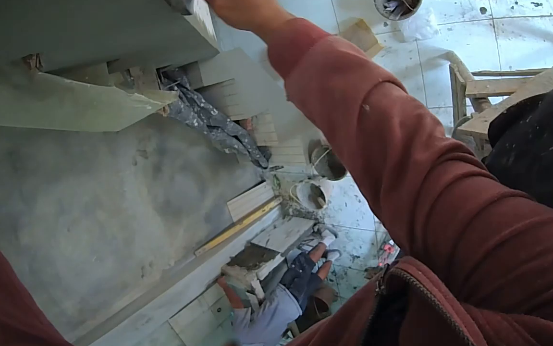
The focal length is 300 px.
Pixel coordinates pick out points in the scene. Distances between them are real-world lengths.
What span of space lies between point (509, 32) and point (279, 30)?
5.291ft

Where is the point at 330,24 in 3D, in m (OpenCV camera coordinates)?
(0.357, -0.996, 1.787)

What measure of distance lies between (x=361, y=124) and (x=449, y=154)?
0.08 m

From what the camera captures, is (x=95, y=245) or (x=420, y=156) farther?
(x=95, y=245)

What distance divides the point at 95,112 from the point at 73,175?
4.817 feet

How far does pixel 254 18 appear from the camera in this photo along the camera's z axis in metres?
0.26

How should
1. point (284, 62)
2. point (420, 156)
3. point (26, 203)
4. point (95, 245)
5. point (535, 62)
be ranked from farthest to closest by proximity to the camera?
point (95, 245) → point (26, 203) → point (535, 62) → point (284, 62) → point (420, 156)

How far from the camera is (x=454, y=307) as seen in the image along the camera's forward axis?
11.1cm

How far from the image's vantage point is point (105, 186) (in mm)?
1797

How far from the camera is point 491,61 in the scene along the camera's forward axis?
123.2 cm

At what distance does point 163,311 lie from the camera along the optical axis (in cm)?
202.4

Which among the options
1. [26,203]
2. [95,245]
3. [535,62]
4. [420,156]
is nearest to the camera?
[420,156]

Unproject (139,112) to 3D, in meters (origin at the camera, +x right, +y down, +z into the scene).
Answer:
(-0.340, -0.142, 0.663)

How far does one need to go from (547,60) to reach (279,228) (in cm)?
246.1

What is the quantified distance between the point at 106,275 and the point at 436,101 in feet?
8.18

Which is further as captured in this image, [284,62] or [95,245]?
[95,245]

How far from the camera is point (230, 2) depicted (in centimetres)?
25.2

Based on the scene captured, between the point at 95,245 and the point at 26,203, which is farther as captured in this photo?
the point at 95,245

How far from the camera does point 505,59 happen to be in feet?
3.90

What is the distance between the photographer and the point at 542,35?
0.97 m

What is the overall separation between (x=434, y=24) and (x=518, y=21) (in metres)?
0.53

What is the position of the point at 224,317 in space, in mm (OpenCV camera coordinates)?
(-503, 1394, 2581)

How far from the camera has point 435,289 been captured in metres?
0.12
